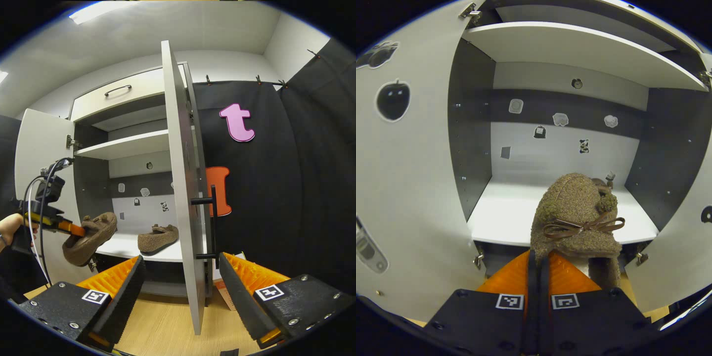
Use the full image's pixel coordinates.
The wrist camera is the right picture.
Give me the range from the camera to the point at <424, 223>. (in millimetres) 173 millimetres
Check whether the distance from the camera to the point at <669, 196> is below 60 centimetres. yes
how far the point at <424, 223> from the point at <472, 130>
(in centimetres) 26.0 centimetres
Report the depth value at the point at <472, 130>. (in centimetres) 34.2 centimetres
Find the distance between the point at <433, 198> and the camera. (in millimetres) 195 millimetres
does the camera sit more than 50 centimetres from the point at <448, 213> no
